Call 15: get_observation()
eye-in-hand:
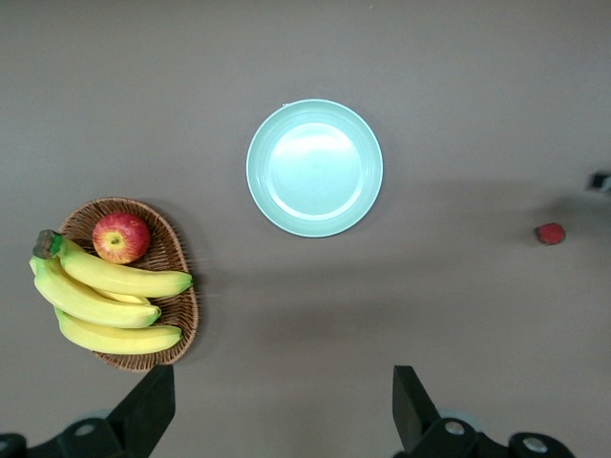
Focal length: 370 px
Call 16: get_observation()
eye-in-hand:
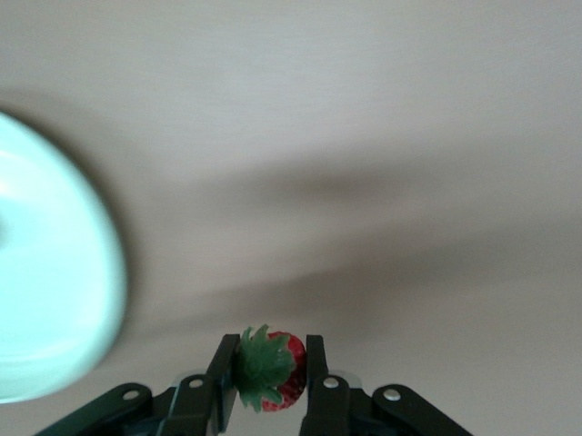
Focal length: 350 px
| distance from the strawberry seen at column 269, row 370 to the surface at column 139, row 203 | 14.3 centimetres. |
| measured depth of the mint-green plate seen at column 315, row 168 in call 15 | 55.1 centimetres. |
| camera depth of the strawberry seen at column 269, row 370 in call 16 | 13.3 centimetres. |
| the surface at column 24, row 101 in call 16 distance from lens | 21.0 centimetres. |
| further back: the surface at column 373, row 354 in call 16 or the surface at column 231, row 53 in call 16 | The surface at column 373, row 354 in call 16. |
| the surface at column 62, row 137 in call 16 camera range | 21.4 centimetres. |
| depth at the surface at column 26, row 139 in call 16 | 20.3 centimetres. |
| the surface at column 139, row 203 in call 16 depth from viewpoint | 22.2 centimetres. |
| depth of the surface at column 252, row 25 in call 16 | 19.5 centimetres. |
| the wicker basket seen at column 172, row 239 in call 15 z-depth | 55.5 centimetres. |
